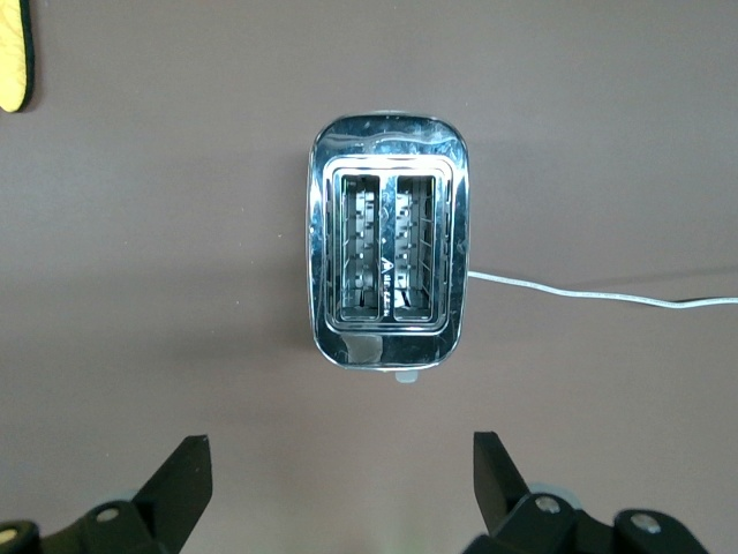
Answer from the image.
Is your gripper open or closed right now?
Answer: My gripper is open, with its two fingers wide apart.
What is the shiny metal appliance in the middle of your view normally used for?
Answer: Toasting bread
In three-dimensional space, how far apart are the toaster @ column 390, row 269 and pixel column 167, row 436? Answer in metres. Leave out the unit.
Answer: 0.462
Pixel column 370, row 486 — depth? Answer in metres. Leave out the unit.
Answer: 0.671
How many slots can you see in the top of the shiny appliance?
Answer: Two slots
